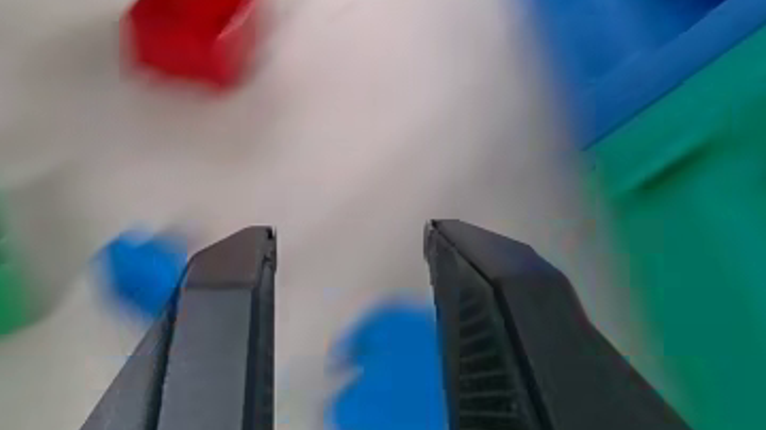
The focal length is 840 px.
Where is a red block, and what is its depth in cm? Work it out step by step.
Position in the image: (192, 26)
Edge pixels: (131, 10), (258, 37)
Size in pixels = √((258 - 131)² + (37 - 10)²) = 130 px
Actual size ≈ 3.5 cm
Distance = focal length · actual size / size in pixels = 840 · 3.5 / 130 = 22.6 cm
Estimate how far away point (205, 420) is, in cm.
6.4
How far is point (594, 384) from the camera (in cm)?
6.6
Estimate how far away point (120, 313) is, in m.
0.187
